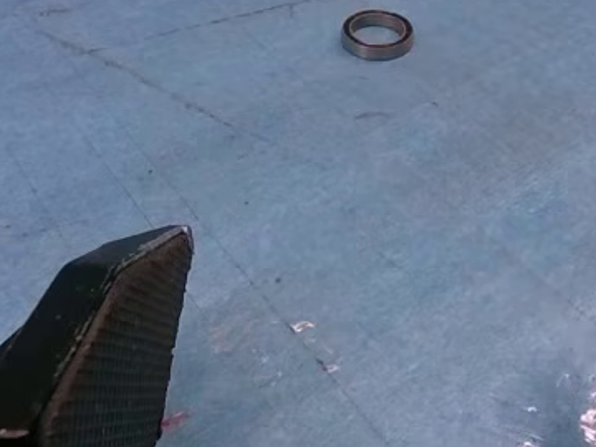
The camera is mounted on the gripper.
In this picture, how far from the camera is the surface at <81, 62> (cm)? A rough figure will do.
18 cm

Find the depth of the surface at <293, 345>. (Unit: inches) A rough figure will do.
5 in

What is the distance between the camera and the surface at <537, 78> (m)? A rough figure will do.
0.17 m

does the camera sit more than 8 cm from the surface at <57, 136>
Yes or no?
yes

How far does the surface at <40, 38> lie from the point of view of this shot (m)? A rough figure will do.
0.19 m

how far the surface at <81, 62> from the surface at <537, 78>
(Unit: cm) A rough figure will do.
12 cm

